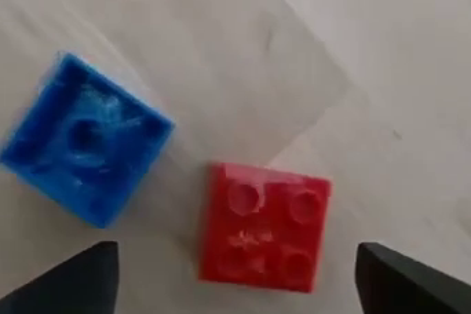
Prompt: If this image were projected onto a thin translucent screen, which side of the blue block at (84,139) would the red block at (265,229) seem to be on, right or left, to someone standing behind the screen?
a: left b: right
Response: a

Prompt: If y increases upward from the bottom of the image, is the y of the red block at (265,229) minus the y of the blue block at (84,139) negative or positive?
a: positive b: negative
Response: b

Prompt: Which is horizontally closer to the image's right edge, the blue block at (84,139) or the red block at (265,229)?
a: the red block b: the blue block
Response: a

